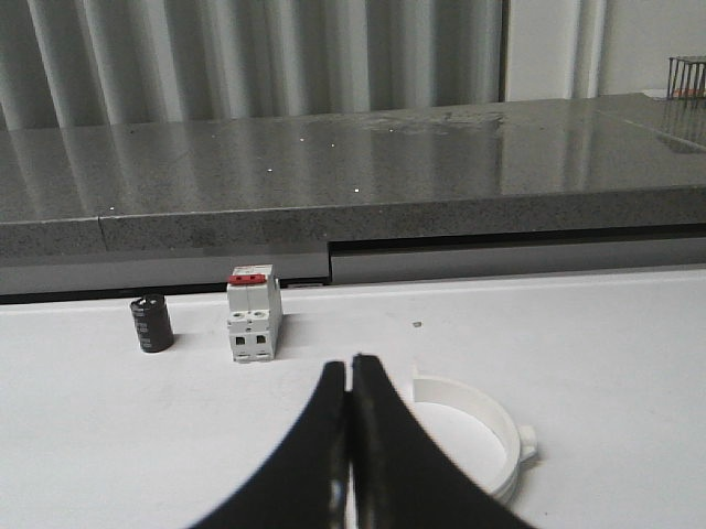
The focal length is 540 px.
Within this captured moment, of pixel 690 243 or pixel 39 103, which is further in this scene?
pixel 39 103

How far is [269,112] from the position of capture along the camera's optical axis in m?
1.073

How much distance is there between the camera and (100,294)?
1.990 ft

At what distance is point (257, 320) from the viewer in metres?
0.464

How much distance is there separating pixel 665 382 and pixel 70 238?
561mm

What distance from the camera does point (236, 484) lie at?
35.4cm

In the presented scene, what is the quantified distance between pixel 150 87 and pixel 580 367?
0.924 m

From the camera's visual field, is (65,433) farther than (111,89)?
No

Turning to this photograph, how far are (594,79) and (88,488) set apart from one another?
1.054m

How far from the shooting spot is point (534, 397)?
0.415 m

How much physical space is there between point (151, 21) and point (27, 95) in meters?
0.287

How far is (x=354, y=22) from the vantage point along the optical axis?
38.30 inches

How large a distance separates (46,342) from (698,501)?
1.793 ft

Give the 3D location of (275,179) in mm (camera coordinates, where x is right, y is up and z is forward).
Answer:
(-90, 88, 658)

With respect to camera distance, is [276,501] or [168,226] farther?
[168,226]

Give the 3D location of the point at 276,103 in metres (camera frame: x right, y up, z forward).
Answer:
(-0.143, 0.291, 1.065)

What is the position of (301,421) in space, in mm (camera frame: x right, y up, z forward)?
(-8, -27, 87)

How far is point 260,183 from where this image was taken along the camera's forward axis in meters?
0.647

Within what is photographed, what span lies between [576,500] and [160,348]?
362 mm

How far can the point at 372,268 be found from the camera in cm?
60.3

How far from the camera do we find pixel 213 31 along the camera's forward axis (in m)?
1.001

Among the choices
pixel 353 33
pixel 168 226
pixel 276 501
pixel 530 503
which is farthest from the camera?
pixel 353 33

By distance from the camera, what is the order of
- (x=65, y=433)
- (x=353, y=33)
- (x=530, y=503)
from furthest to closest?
1. (x=353, y=33)
2. (x=65, y=433)
3. (x=530, y=503)
